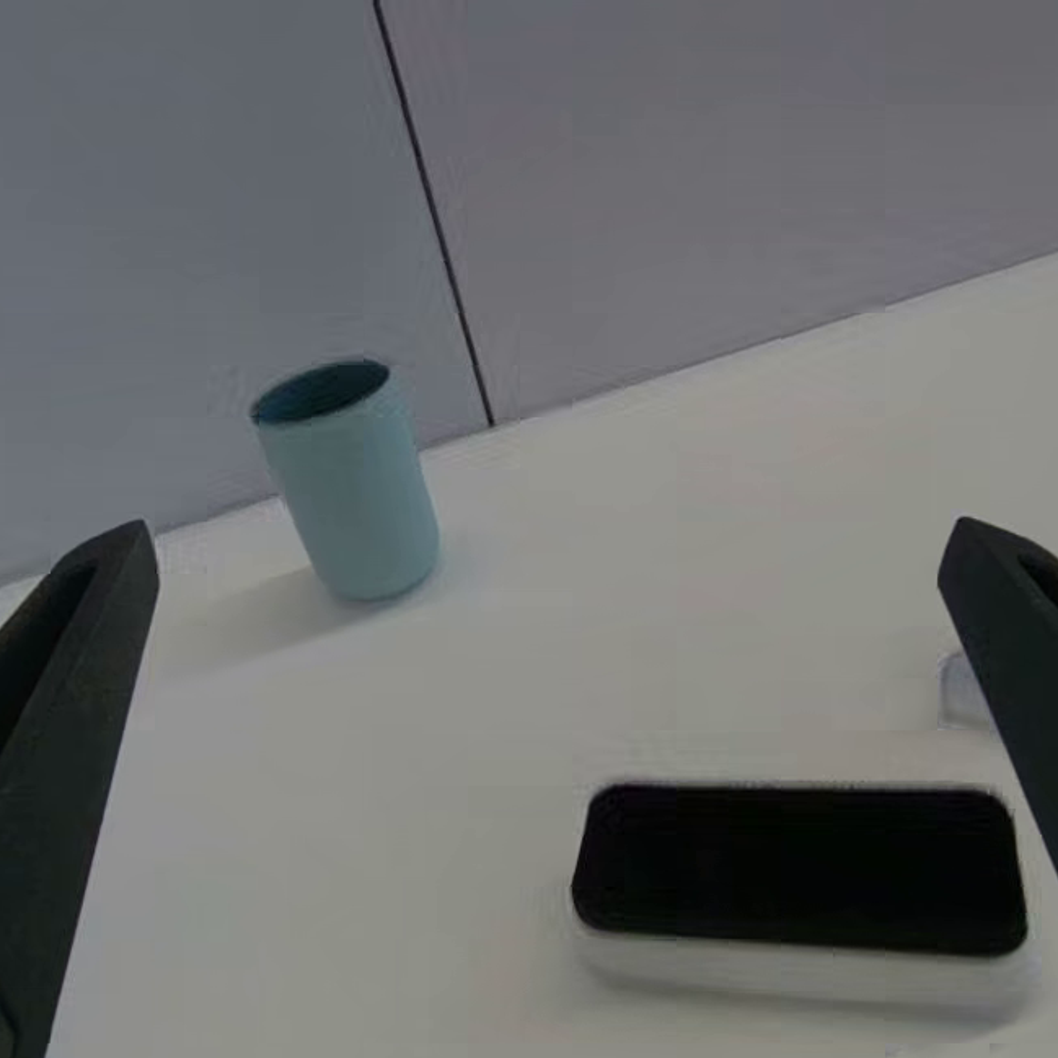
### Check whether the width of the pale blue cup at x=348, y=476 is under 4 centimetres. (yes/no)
No.

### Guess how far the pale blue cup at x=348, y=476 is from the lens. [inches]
19.5 inches.

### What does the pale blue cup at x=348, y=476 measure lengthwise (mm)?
124 millimetres.

